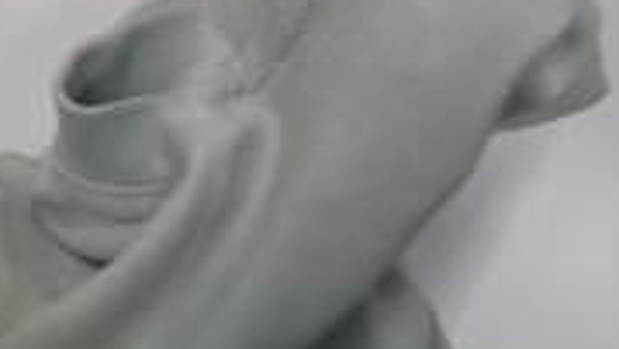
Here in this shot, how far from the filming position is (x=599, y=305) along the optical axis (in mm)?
278

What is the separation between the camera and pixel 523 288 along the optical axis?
0.899ft

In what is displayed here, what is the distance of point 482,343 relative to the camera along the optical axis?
0.266m

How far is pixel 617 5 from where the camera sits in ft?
1.025

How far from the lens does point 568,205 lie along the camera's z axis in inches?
11.26

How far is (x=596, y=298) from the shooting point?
10.95 inches

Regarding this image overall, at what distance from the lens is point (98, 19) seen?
27.0 cm

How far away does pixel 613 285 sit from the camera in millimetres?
281
